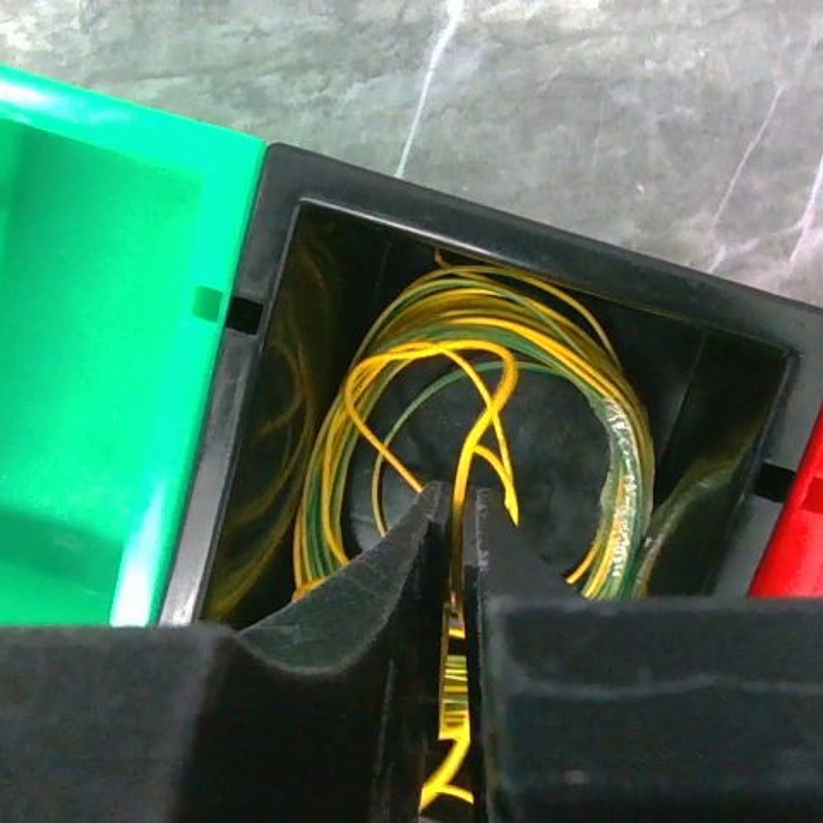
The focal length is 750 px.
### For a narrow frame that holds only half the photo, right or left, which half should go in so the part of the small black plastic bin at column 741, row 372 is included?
Right

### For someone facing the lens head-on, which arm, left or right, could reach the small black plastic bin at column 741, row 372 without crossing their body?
Left

